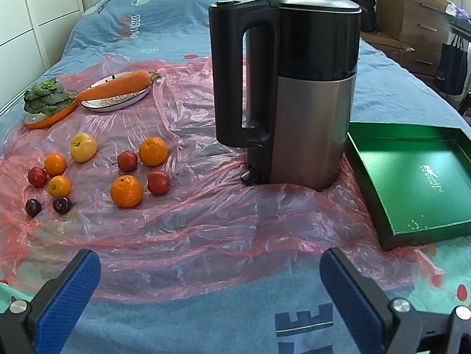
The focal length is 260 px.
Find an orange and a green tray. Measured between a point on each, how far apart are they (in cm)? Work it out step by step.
Orange: at (125, 189), depth ~ 33.1 cm
Green tray: at (428, 185), depth ~ 29.3 cm
Difference across the image ~ 44.5 cm
Depth difference = 33.1 - 29.3 = 3.8 cm
Total distance = sqrt(difference across the image**2 + depth difference**2) = sqrt(44.5**2 + 3.8**2) = 44.7 cm
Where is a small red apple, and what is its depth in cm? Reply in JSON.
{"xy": [158, 179], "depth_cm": 34.5}
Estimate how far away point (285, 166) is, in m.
0.310
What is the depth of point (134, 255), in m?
0.277
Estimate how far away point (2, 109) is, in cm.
96.3
